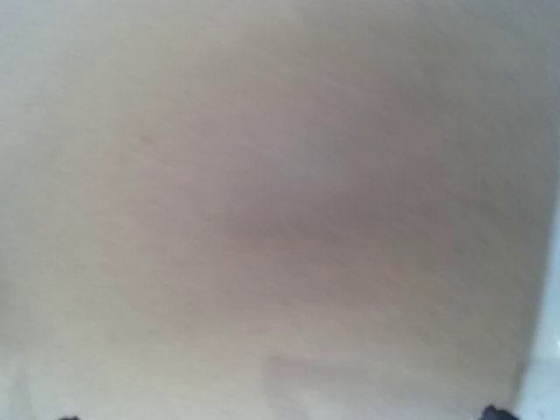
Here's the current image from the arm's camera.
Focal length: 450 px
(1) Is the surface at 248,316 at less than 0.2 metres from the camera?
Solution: Yes.
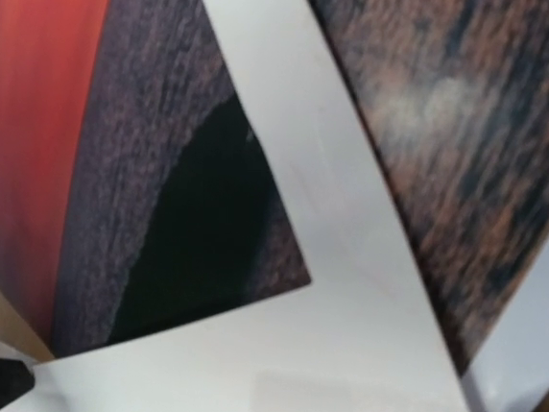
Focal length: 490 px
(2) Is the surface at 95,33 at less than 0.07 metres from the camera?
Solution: No.
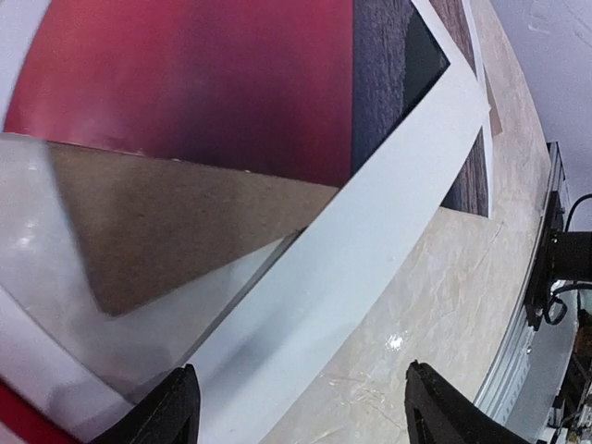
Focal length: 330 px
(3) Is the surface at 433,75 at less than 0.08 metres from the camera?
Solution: No.
